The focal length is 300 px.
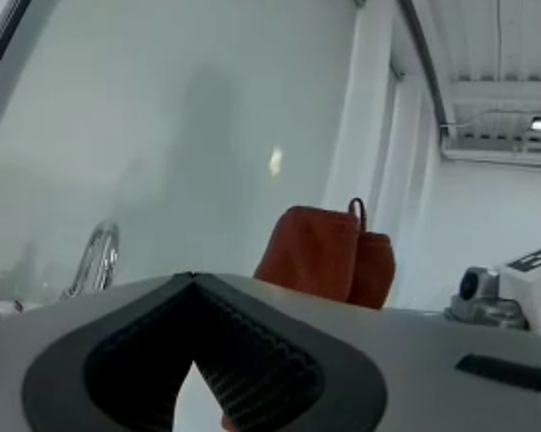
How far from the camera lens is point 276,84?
1.109 meters

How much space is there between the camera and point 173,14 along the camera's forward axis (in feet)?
2.175

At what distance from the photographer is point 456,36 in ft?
7.362

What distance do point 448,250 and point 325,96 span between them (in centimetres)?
381.2

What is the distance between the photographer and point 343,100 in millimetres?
1660

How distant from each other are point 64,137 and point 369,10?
6.552ft

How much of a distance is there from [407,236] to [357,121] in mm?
1957

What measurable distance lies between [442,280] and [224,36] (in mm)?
4590

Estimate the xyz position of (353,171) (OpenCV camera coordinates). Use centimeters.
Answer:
(45.8, -23.0, 166.2)

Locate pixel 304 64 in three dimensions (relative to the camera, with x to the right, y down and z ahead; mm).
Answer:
(179, -668, 1254)

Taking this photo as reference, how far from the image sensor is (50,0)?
0.406 metres

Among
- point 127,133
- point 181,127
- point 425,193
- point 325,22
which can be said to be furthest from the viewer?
point 425,193

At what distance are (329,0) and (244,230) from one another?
129.7 cm

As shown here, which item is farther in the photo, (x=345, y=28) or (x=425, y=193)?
(x=425, y=193)

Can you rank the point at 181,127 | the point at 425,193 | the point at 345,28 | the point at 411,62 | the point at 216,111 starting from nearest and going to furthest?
the point at 181,127
the point at 216,111
the point at 345,28
the point at 411,62
the point at 425,193

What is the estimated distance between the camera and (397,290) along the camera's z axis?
3306 mm

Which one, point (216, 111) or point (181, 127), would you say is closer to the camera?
point (181, 127)

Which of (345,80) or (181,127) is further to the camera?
(345,80)

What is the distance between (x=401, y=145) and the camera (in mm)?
2560

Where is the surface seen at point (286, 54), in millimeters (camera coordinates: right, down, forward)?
(92, -655, 1131)

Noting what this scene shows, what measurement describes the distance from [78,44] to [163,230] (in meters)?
0.555

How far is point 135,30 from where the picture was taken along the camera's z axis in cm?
59.2

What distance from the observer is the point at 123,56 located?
0.587 meters
